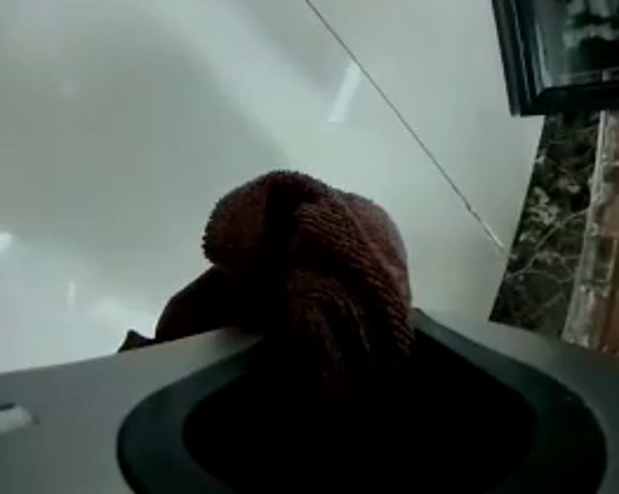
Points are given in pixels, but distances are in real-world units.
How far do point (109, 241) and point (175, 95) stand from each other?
4.16 inches

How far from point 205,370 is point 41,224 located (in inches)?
7.44

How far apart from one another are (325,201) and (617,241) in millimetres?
565

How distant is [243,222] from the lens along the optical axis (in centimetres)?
10.9

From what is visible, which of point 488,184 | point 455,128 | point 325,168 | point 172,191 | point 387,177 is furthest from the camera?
point 488,184

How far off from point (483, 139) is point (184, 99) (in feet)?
1.34

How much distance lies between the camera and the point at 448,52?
1.241 feet

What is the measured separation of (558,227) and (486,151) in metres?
0.19

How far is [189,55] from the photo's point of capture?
22.2 cm

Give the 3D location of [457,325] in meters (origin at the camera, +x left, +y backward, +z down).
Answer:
(-0.039, -0.093, 0.023)

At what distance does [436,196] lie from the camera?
40.3 centimetres

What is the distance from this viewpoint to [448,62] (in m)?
0.38

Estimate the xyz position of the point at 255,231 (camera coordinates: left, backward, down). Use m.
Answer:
(0.016, -0.107, -0.004)

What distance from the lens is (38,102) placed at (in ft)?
0.60

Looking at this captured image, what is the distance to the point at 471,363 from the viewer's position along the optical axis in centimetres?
7.7

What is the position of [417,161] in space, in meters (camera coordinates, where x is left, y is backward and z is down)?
(-0.120, -0.374, -0.092)

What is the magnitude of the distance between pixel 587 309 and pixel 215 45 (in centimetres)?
56.8

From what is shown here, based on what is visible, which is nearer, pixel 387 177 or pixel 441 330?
pixel 441 330

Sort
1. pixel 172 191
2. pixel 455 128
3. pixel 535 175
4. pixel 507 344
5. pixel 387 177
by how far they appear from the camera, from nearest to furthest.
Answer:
1. pixel 507 344
2. pixel 172 191
3. pixel 387 177
4. pixel 455 128
5. pixel 535 175

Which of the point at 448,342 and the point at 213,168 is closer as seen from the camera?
the point at 448,342

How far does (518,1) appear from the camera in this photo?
0.39 m

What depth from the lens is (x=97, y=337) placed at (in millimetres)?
234

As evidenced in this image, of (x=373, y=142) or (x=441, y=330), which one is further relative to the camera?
(x=373, y=142)
